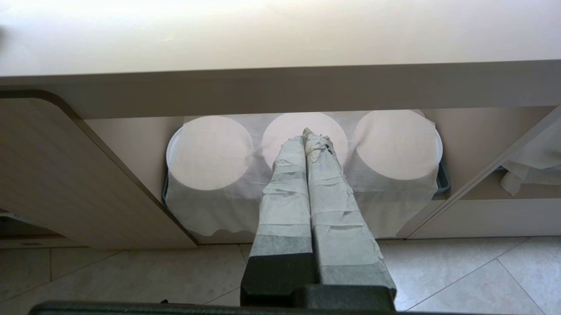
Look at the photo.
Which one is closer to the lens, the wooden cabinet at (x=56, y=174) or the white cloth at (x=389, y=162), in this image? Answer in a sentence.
Measured from the camera, the closer of the wooden cabinet at (x=56, y=174) and the white cloth at (x=389, y=162) is the wooden cabinet.
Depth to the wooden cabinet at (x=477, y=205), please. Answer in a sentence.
The picture puts the wooden cabinet at (x=477, y=205) at a depth of 859 mm.
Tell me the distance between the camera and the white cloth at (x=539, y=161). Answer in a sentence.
The white cloth at (x=539, y=161) has a depth from the camera of 744 mm.
